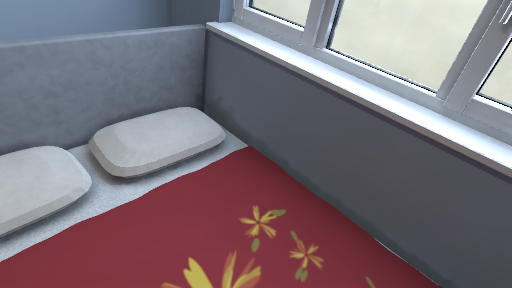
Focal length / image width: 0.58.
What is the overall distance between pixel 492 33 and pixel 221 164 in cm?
109.5

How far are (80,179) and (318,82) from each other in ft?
3.203

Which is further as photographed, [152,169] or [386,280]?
[152,169]

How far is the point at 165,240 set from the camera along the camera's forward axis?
1052 millimetres

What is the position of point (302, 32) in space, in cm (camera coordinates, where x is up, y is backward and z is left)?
(48.1, -129.4, -20.1)

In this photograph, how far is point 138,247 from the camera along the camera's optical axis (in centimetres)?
101.5

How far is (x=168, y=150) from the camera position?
131.9cm

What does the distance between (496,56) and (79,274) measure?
1393mm

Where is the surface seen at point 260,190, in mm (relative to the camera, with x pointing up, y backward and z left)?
(-206, -1327, -20)

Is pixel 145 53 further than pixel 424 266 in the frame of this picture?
Yes

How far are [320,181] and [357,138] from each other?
0.309m

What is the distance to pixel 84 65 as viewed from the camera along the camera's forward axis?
1.248 meters

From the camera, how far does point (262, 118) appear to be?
1.554m

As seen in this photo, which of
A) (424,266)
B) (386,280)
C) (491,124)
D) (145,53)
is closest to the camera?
(491,124)

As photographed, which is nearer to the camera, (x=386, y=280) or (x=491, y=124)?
(x=491, y=124)

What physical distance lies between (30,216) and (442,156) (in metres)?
1.373

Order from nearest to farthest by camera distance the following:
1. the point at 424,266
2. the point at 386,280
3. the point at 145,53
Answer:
the point at 386,280, the point at 424,266, the point at 145,53

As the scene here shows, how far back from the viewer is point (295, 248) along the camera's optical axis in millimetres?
1108

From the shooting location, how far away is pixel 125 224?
108.0 centimetres

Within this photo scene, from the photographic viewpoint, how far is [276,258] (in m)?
1.062

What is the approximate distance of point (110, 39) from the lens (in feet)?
4.164

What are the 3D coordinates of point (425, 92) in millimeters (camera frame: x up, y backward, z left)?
(181, -1053, -595)

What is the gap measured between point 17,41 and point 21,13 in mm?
384
